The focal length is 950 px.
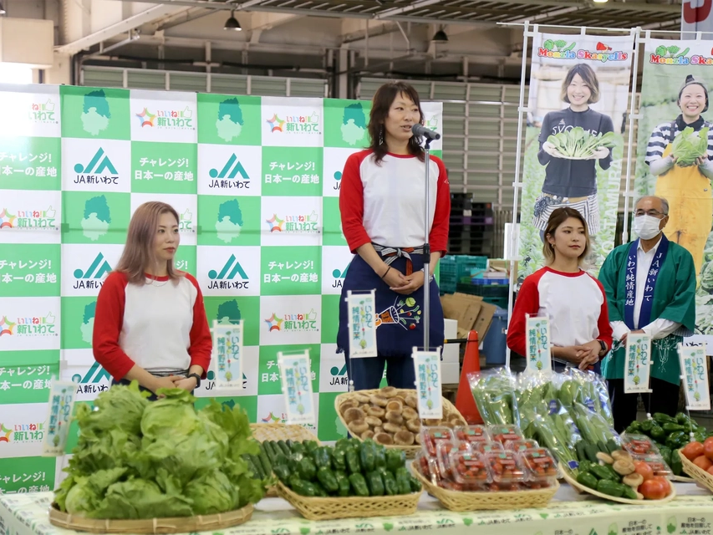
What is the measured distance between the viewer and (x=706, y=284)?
5.07m

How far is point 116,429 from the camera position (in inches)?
88.4

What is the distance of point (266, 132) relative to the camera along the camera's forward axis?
470 centimetres

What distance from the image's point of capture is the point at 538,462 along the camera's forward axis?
2.57 m

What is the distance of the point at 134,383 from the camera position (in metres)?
2.40

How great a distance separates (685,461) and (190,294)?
1799 millimetres

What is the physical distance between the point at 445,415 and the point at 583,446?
60cm

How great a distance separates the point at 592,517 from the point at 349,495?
2.08 ft

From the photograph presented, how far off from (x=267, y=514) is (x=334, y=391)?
2.43 metres

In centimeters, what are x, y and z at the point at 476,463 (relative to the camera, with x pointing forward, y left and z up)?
(252, -32, -52)

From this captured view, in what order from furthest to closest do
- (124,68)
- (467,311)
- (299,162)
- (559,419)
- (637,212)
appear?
(124,68)
(467,311)
(299,162)
(637,212)
(559,419)

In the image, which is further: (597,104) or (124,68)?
(124,68)

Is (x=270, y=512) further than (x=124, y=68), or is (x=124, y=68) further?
(x=124, y=68)

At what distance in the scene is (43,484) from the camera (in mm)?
4397

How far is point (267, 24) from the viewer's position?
44.0 feet

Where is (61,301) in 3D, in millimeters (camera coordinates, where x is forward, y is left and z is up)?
(4399, 1362, -156)

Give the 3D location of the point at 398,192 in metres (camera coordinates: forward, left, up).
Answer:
(3.57, -0.16, 0.28)

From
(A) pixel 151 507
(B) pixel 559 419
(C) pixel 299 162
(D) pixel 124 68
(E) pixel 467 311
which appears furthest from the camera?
(D) pixel 124 68

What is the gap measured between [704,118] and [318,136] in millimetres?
2054

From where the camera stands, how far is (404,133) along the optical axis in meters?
3.59

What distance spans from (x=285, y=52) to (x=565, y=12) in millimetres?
4710

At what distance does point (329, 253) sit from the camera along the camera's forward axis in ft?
15.7

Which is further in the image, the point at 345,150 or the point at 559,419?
the point at 345,150
